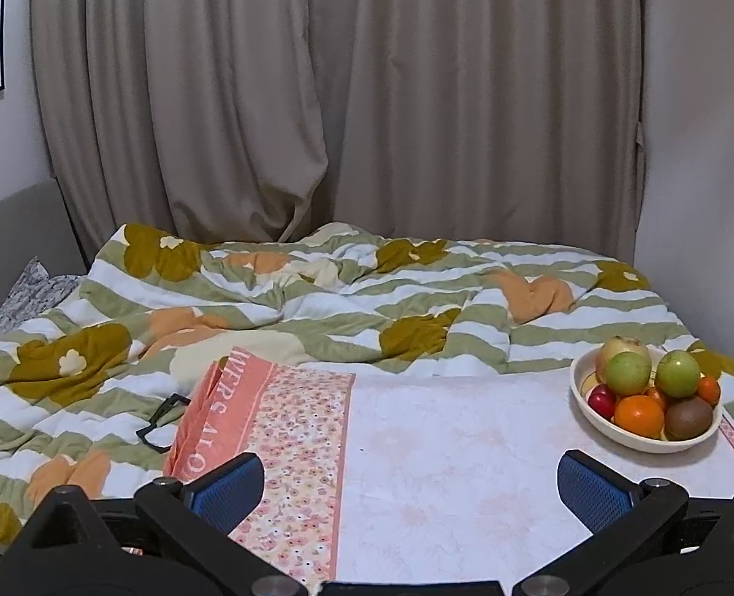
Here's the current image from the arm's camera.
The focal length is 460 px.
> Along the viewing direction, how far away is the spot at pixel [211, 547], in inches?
The camera is 2.8in from the spot at pixel [211, 547].
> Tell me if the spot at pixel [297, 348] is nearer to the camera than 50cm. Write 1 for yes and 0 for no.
0
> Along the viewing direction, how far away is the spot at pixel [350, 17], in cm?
128.7cm.
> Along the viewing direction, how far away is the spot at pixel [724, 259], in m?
Estimated at 0.949m.
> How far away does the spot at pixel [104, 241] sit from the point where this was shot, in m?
It's roughly 1.554m from the lens.
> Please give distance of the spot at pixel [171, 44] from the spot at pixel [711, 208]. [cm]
approx 170.2cm
